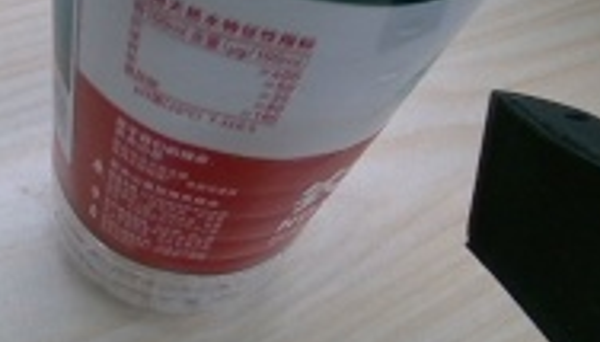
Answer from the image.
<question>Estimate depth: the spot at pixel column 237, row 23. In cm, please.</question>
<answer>8.0</answer>
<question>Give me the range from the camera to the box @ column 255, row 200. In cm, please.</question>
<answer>Not found</answer>
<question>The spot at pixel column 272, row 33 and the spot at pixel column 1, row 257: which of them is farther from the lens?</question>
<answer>spot at pixel column 1, row 257</answer>
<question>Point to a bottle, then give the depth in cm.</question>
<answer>column 244, row 81, 8.9 cm</answer>
